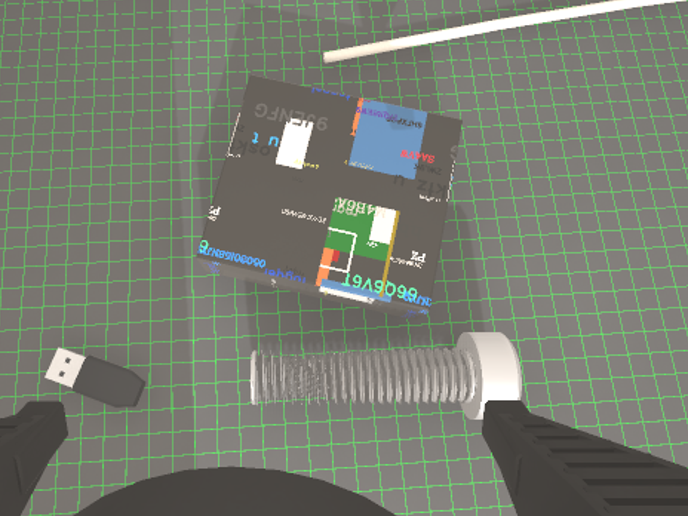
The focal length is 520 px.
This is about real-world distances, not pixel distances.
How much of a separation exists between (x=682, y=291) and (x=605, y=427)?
0.218 ft

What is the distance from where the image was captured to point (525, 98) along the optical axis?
0.244 metres

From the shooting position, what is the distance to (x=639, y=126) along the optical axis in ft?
0.802

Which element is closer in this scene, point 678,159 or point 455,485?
point 455,485

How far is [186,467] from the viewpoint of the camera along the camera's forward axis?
19.1 cm

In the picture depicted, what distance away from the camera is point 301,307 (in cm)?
21.0

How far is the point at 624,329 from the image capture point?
0.720 ft

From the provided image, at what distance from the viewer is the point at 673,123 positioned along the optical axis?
0.808 ft

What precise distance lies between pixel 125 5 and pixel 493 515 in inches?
10.60

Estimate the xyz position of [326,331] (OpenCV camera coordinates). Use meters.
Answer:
(-0.007, 0.029, 0.209)

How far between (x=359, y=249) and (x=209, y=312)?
6.6 cm

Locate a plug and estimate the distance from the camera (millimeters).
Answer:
(97, 378), 189 millimeters

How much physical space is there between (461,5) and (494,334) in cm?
16.0

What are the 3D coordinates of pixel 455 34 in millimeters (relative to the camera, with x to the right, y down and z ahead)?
(51, -102, 245)

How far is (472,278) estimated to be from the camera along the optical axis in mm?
220

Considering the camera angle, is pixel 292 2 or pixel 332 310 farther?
pixel 292 2

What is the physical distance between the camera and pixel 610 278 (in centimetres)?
22.5

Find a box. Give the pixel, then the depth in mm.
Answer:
(332, 197), 198 mm

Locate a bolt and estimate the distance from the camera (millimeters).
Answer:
(398, 374), 183 millimeters
